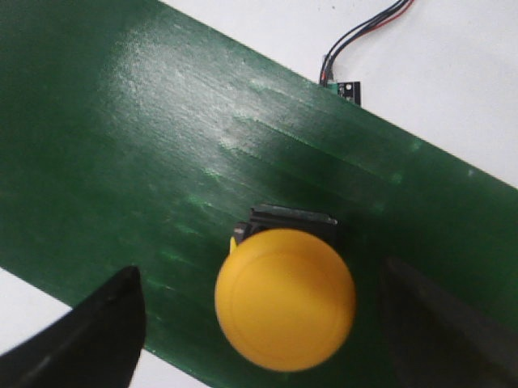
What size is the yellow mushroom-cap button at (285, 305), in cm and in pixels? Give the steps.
Actual span ≈ 3.8 cm
Edges: (285, 229), (285, 371)
Apparent span = 371 − 229 = 142 px
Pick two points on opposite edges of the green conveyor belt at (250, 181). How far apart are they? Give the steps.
Actual span ≈ 14.5 cm
Edges: (159, 354), (304, 80)
Apparent span = √((304 − 159)² + (354 − 80)²) = 310 px
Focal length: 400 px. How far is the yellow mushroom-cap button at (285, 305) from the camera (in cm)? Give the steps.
Depth = focal length × actual span / apparent span = 400 × 3.8 / 142 = 10.7 cm
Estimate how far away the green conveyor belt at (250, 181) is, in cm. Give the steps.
Depth = focal length × actual span / apparent span = 400 × 14.5 / 310 = 18.7 cm
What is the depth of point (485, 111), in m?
0.234
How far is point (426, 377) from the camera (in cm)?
8.8
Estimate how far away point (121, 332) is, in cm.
9.6
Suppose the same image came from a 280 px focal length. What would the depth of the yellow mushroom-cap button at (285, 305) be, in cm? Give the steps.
Depth = focal length × actual span / apparent span = 280 × 3.8 / 142 = 7.5 cm
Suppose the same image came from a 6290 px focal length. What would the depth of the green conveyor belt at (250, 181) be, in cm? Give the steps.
Depth = focal length × actual span / apparent span = 6290 × 14.5 / 310 = 294.2 cm
